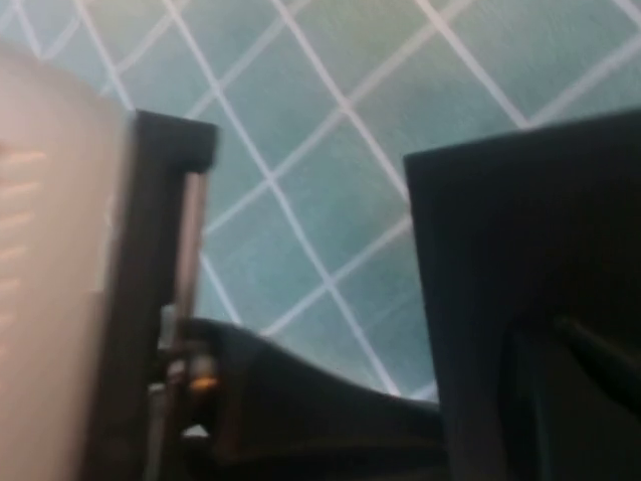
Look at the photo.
The spot at pixel (505, 98) is how far from the camera, in m? Digits only.
0.194
The spot at pixel (346, 133) is how far from the camera, in m? Digits only.
0.225
The spot at pixel (609, 463) is how far from the camera, in m? Digits only.
0.069
The spot at pixel (562, 75) is how far from the camera, in m? Digits only.
0.186
The spot at pixel (349, 51) is how far from the camera, in m? Digits only.
0.229
